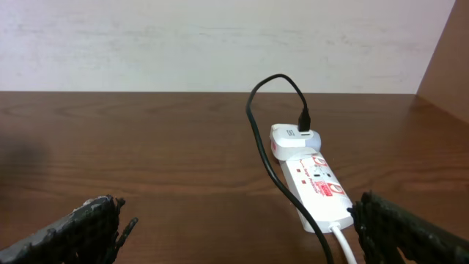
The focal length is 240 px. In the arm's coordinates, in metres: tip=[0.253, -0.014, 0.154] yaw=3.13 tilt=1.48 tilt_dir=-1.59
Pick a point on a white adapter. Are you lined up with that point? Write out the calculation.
White adapter: pixel (315, 187)
Where the gripper would land, going straight down: below the picture
Error right in the picture ≈ 0.106 m
Error up in the picture ≈ 0.160 m
Picture right, in the arm's axes = (cos(yaw), sin(yaw)) = (cos(3.13), sin(3.13)) = (-1.000, 0.012)
Picture up, in the arm's axes = (-sin(yaw), cos(yaw)) = (-0.012, -1.000)
Move = error right × picture right + error up × picture up = 0.106 × (-1.000, 0.012) + 0.160 × (-0.012, -1.000) = (-0.108, -0.159) m
New position = tip + move = (0.253, -0.014) + (-0.108, -0.159) = (0.145, -0.173) m
Distance to move = √((-0.108)² + (-0.159)²) = 0.192 m
Lined up (within 0.02 m)? 0.192 ≥ 0.02, so no
